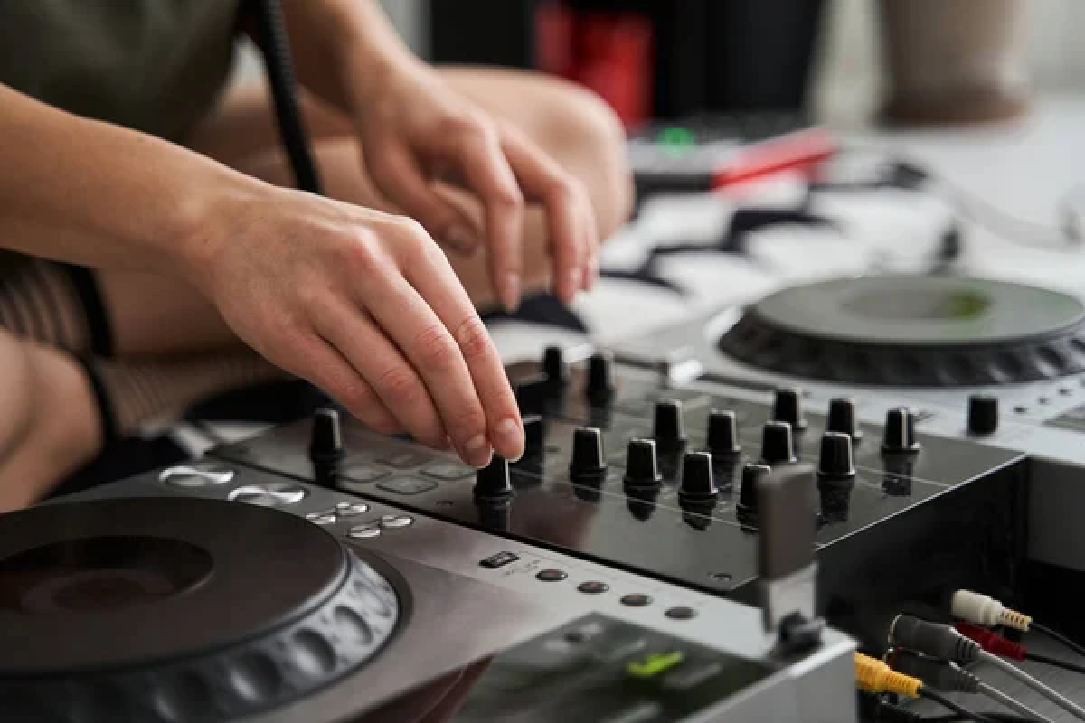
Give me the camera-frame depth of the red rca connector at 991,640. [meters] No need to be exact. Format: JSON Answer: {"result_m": 1.02}
